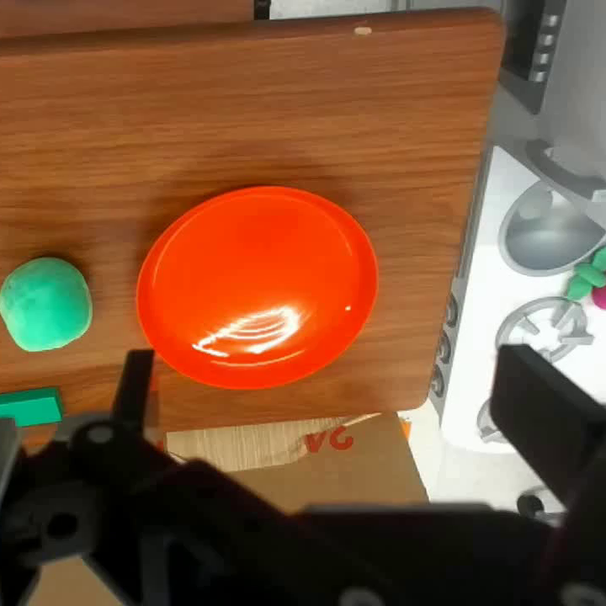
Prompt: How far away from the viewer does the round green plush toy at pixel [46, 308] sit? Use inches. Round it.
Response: ~16 inches

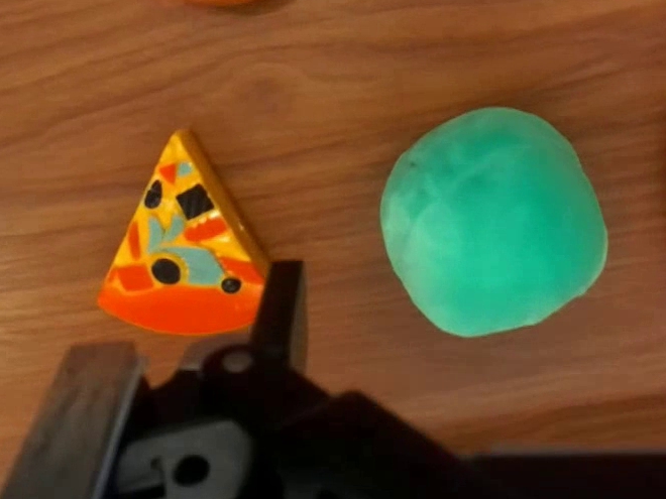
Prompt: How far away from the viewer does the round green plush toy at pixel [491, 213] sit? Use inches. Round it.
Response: ~7 inches

